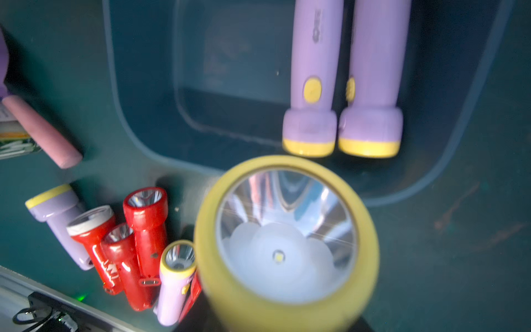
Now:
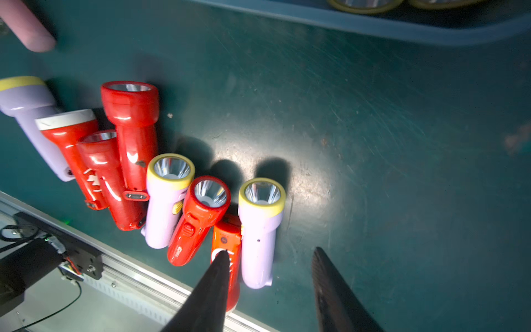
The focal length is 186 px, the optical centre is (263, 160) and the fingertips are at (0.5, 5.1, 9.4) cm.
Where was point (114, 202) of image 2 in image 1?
[129, 288]
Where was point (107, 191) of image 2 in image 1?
[124, 279]
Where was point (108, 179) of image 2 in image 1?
[125, 269]
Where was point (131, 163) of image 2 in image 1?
[145, 256]
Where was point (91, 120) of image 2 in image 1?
[110, 217]
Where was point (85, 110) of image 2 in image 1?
[105, 209]
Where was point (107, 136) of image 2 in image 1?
[125, 231]
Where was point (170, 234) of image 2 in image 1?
[179, 311]
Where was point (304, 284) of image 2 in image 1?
out of view
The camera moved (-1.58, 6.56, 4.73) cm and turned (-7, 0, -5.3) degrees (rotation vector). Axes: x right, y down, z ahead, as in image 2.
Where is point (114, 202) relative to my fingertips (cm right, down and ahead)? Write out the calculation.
In image 1: (129, 288)
Lens distortion: small, but non-square pixels can throw off triangulation
Estimated depth ≈ 22.3 cm
Right of the camera ≈ -18.0 cm
Down from the camera ≈ 4.8 cm
From the fingertips = (right, down, depth) - fingertips = (-18.0, 4.8, 22.3) - (0.5, 5.1, 9.4) = (-18.5, -0.3, 12.9) cm
If I closed now, would that point be between the fingertips? no
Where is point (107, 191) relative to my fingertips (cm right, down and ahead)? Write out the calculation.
In image 1: (124, 279)
Lens distortion: small, but non-square pixels can throw off triangulation
Estimated depth ≈ 21.7 cm
Right of the camera ≈ -18.2 cm
Down from the camera ≈ 3.4 cm
From the fingertips = (right, down, depth) - fingertips = (-18.2, 3.4, 21.7) - (0.5, 5.1, 9.4) = (-18.7, -1.7, 12.3) cm
If I closed now, would that point be between the fingertips? no
